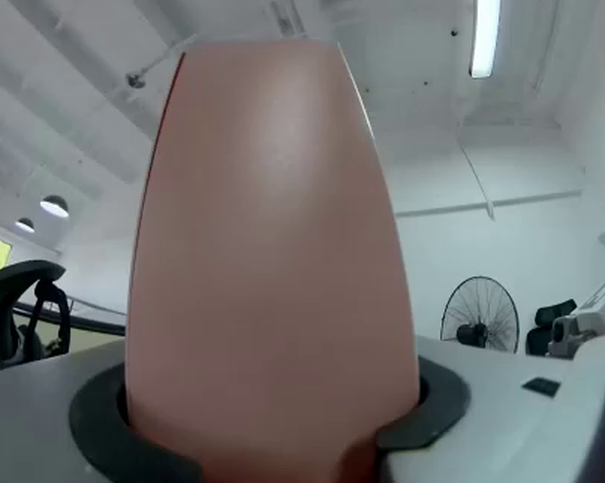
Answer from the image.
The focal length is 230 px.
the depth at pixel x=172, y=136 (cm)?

7.6 cm

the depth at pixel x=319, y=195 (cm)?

7.7 cm

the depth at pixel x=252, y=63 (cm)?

8.9 cm

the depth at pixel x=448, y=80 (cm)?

182.1 cm

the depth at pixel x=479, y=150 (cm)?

194.7 cm

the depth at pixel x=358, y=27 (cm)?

146.7 cm

